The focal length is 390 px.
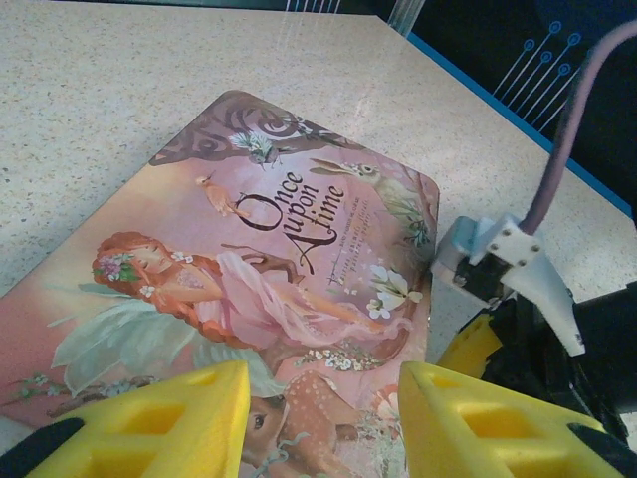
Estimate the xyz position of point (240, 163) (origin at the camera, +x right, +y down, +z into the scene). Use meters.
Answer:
(-0.048, -0.046, 0.241)

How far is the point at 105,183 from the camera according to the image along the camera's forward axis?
0.999ft

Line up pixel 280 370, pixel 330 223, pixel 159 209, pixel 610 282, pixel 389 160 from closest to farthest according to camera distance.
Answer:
pixel 280 370 → pixel 159 209 → pixel 330 223 → pixel 389 160 → pixel 610 282

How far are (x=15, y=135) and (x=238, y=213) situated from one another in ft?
0.752

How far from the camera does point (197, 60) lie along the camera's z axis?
1.518 ft

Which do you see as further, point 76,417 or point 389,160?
point 389,160

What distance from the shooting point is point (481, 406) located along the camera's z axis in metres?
0.070

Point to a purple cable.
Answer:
(572, 129)

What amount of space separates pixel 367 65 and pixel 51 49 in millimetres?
420

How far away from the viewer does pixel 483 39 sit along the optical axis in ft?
2.329

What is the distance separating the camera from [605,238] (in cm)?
49.9

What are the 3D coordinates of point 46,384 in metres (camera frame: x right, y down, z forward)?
(-0.098, 0.052, 0.137)

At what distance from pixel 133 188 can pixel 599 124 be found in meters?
0.696

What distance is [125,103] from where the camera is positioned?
0.373 metres

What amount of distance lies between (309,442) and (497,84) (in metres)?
0.748

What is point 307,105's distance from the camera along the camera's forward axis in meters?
0.476

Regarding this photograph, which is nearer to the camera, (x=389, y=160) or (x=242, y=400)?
(x=242, y=400)

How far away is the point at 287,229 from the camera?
220 mm
